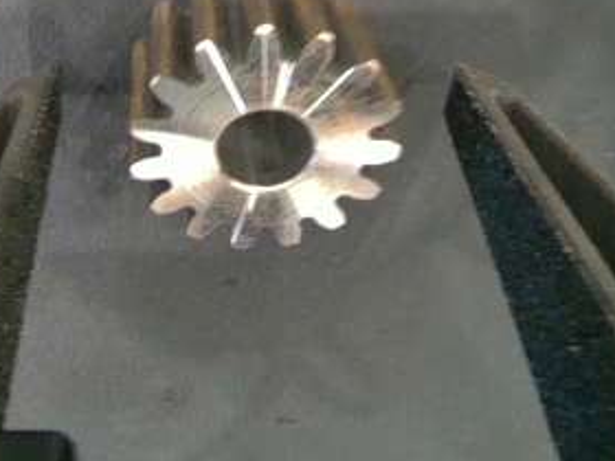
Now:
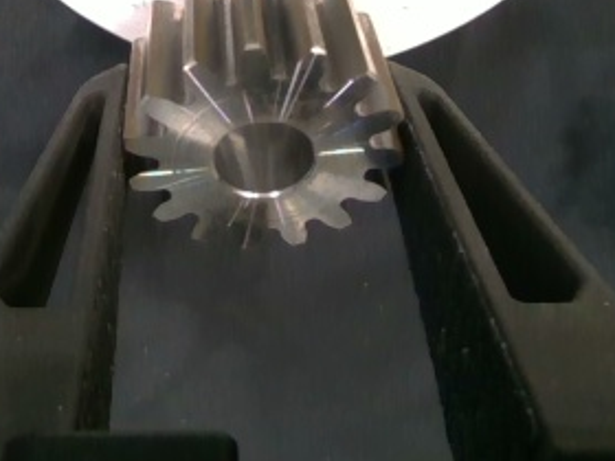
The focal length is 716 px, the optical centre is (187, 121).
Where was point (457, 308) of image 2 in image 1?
on the gripper
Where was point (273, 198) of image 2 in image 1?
moved
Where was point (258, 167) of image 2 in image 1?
moved
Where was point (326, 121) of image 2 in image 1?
moved
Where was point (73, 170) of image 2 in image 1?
on the gripper
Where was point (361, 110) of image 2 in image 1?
moved
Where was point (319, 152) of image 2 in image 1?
moved
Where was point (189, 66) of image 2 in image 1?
moved
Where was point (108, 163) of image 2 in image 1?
on the gripper
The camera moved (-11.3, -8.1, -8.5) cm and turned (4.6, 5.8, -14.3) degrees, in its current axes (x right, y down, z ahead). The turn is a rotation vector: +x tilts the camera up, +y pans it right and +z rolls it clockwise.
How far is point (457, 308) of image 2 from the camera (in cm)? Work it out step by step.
In image 1: it moves with the camera, so can't triangulate
Estimated depth: about 8.4 cm
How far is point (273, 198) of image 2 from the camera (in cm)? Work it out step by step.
In image 1: it moved, so can't triangulate
Estimated depth: about 11.2 cm
